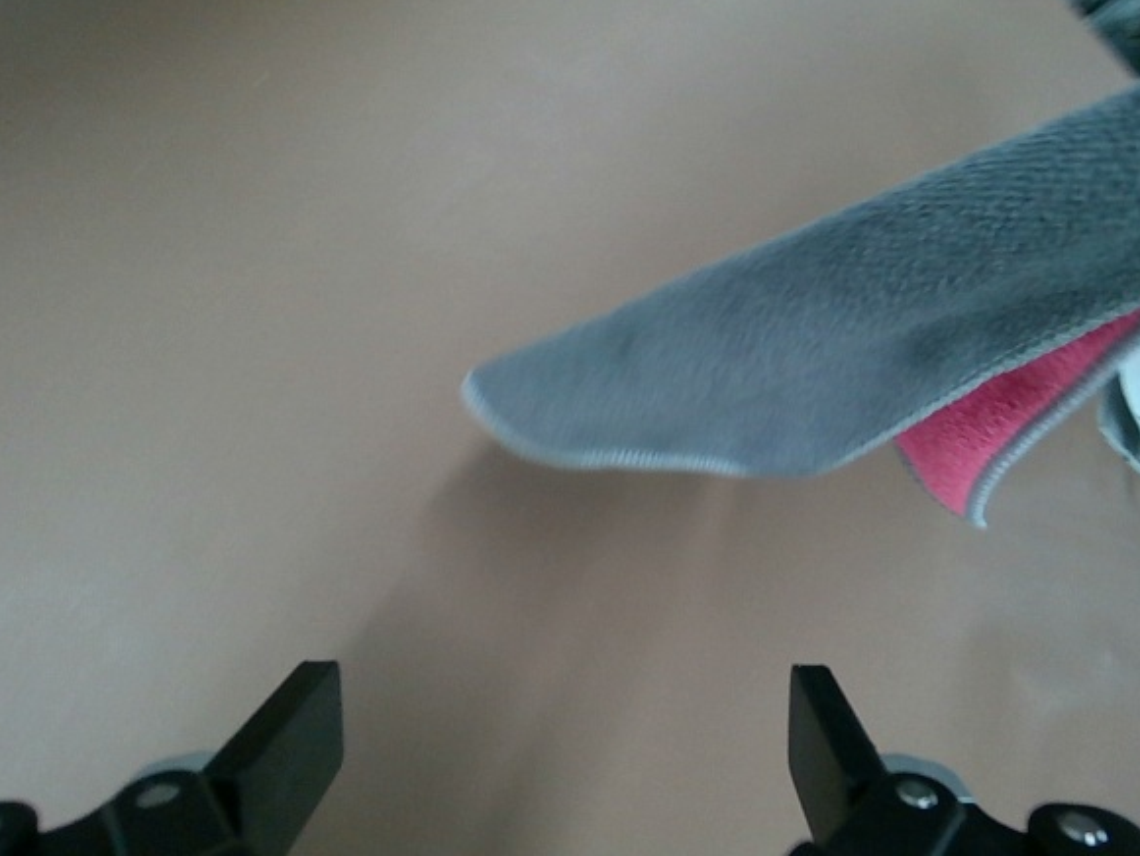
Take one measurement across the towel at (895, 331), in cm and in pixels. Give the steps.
Real span ≈ 7.1 cm
Edge pixels: (844, 211), (931, 413)
Span in the image = √((931 − 844)² + (413 − 211)²) = 220 px
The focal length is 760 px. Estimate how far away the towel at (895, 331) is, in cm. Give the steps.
Distance from the camera = focal length × real span ÷ span in the image = 760 × 7.1 ÷ 220 = 24.5 cm
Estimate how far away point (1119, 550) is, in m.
0.632
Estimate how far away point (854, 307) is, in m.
0.237
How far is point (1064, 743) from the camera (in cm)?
51.9
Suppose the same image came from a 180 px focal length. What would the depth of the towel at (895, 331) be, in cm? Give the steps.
Distance from the camera = focal length × real span ÷ span in the image = 180 × 7.1 ÷ 220 = 5.8 cm
